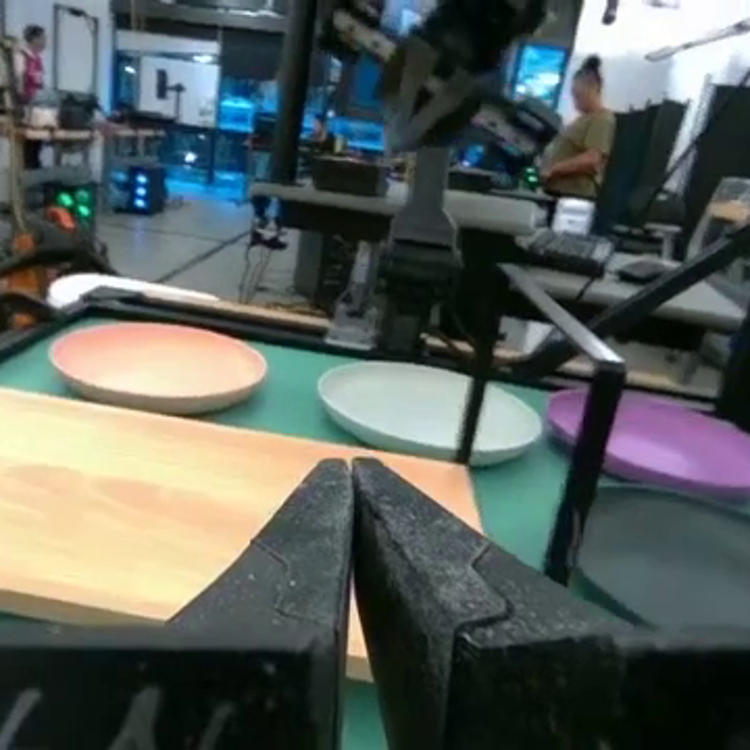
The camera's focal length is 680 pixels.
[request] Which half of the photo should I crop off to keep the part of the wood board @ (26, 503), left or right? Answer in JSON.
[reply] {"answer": "right"}
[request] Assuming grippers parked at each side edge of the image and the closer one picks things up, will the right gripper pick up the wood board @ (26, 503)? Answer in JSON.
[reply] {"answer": "no"}
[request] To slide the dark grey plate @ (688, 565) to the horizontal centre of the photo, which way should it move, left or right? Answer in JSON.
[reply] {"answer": "left"}
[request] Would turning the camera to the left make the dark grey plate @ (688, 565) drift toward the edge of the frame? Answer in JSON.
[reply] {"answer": "yes"}
